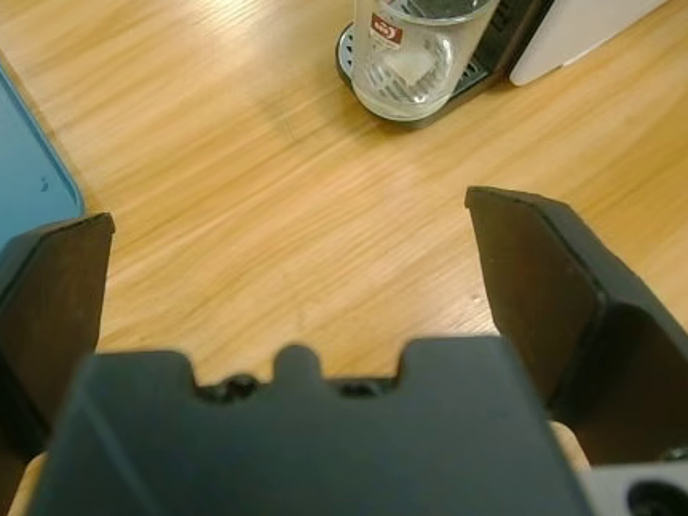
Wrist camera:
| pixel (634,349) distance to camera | 79 mm. |
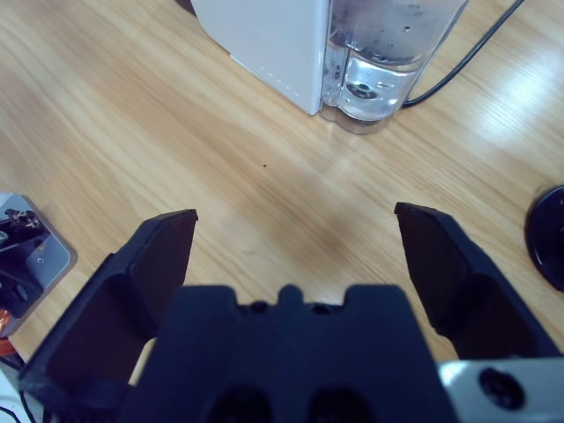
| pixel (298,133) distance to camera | 279 mm. |
